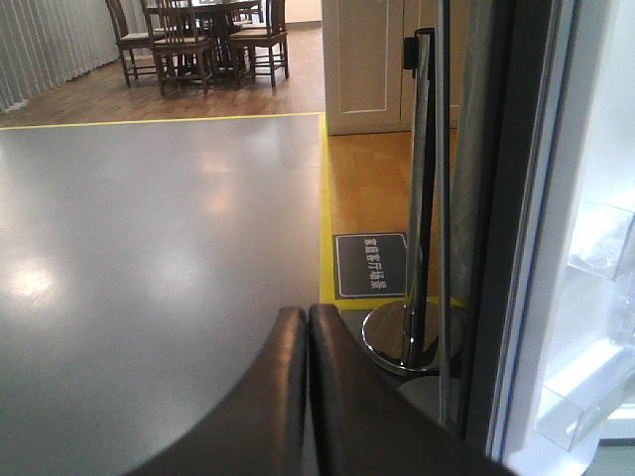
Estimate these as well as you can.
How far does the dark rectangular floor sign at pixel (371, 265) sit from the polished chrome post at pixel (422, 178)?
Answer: about 0.8 m
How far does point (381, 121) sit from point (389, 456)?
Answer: about 3.3 m
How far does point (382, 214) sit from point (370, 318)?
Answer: about 0.8 m
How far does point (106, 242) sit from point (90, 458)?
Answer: about 1.1 m
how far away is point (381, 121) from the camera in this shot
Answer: about 3.3 m
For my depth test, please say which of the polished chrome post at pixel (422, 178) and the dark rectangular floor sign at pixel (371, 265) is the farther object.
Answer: the dark rectangular floor sign
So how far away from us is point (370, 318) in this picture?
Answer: about 1.5 m
